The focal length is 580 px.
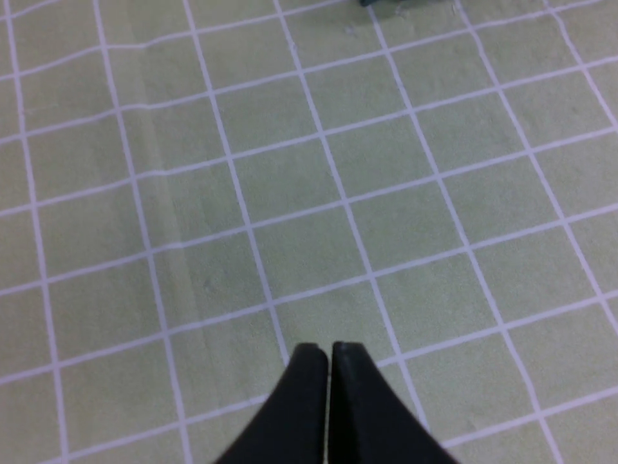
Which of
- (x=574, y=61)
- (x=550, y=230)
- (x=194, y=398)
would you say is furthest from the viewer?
(x=574, y=61)

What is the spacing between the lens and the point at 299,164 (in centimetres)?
28.4

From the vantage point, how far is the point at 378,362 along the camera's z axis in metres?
0.249

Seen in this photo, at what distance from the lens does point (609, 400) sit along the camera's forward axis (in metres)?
0.243

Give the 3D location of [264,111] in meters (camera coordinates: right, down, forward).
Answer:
(-0.023, -0.061, 0.295)

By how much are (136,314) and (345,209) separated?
10.6 centimetres

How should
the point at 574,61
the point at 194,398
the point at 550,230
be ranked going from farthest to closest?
the point at 574,61, the point at 550,230, the point at 194,398

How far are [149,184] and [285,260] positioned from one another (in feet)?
0.249

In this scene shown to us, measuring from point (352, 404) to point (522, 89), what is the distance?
0.842ft

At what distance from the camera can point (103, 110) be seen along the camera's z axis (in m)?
0.295

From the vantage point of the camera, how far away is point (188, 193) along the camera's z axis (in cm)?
27.8

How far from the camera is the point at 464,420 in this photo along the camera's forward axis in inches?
9.45

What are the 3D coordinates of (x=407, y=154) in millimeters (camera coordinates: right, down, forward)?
(49, -38, 286)

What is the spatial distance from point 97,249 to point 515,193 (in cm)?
19.8

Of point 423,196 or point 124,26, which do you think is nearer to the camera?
point 423,196

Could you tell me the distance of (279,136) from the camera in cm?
29.0

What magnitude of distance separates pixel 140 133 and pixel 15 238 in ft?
0.247

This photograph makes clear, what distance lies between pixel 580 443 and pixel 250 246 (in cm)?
16.3

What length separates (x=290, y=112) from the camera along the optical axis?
0.295 metres

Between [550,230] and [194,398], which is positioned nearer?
[194,398]

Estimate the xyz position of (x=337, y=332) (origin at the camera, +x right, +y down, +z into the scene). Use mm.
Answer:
(12, 44, 253)

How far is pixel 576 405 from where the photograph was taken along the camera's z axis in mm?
243

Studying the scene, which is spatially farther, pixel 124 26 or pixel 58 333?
pixel 124 26
